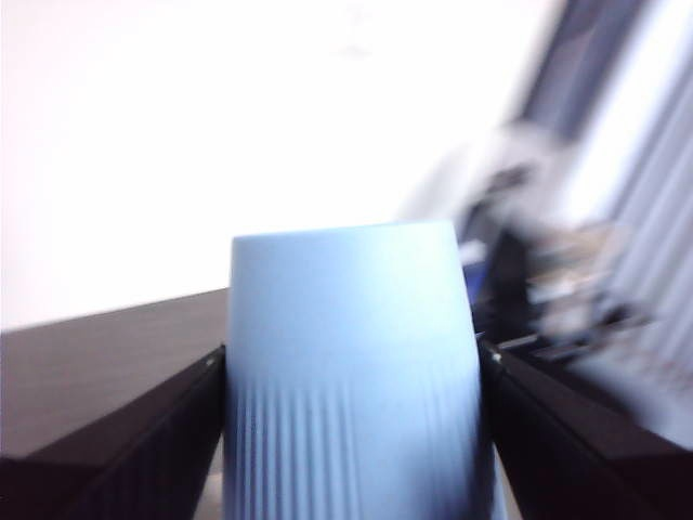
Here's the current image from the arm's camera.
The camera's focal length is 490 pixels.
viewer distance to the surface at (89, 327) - 74.7 centimeters
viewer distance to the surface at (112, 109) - 61.7 centimeters
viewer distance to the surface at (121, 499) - 8.1 centimeters
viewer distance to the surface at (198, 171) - 74.3 centimeters
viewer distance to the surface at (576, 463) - 8.5 centimeters
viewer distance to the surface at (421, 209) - 120.5 centimeters
